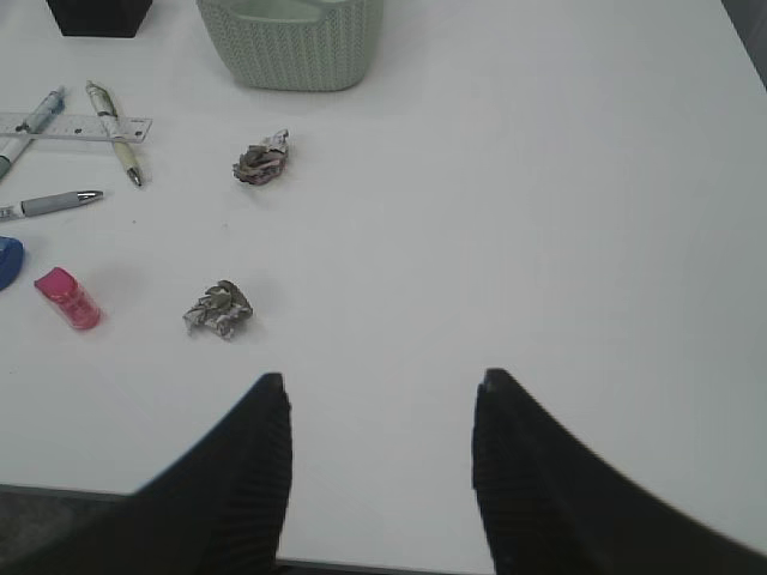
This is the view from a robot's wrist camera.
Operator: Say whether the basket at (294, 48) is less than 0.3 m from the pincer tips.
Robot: No.
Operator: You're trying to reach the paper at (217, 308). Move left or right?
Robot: Left.
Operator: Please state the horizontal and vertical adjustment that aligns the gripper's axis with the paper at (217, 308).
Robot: Left by 0.097 m / down by 0.102 m.
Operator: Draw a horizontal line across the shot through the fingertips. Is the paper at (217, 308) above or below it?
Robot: Above.
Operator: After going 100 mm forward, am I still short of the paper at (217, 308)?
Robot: Yes.
